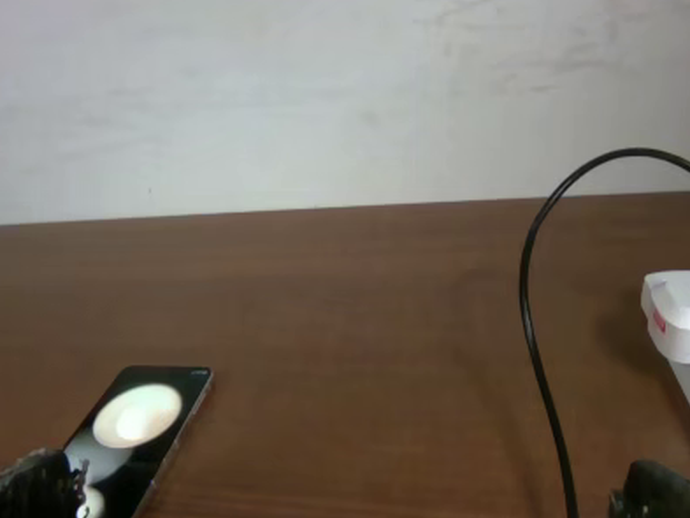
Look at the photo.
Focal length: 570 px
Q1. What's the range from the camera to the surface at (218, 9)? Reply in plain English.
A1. Roughly 567 mm.

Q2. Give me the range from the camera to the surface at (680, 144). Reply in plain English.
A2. It's roughly 561 mm from the lens.

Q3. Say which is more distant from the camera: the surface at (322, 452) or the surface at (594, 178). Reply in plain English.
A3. The surface at (594, 178) lies farther out.

